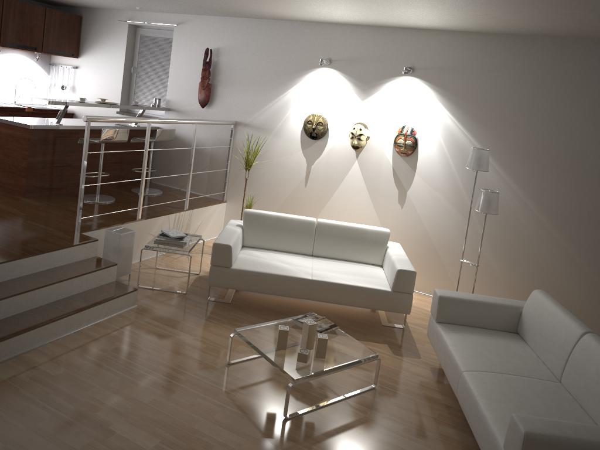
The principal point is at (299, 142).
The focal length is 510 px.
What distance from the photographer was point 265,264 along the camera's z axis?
4570 millimetres

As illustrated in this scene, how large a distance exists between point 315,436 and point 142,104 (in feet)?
18.2

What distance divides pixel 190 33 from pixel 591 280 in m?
5.42

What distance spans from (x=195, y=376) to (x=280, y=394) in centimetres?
57

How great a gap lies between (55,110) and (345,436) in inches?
255

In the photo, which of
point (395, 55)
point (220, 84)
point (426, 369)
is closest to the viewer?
point (426, 369)

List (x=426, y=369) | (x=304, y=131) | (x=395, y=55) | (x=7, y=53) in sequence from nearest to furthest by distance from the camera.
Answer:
(x=426, y=369) < (x=395, y=55) < (x=304, y=131) < (x=7, y=53)

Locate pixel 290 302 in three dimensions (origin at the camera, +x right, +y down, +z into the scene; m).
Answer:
(-0.09, 1.49, 4.82)

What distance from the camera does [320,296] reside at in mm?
4413

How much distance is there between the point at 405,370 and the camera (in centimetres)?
383

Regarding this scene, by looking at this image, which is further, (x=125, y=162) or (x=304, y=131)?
(x=125, y=162)

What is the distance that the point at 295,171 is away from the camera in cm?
618

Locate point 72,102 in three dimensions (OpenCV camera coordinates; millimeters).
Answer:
(-2486, -439, 5619)

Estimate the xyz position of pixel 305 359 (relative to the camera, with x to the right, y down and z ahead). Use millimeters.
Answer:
(35, 1370, 3246)

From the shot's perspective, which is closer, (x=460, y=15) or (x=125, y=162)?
(x=460, y=15)

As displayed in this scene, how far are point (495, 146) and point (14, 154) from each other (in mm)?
5068

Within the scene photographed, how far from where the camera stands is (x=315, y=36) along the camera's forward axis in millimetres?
6025

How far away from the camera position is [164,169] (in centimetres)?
709

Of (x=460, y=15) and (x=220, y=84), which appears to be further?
(x=220, y=84)

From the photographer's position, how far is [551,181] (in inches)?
194

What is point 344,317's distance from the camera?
4624mm

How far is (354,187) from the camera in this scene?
584cm

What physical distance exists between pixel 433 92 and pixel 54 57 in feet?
19.4
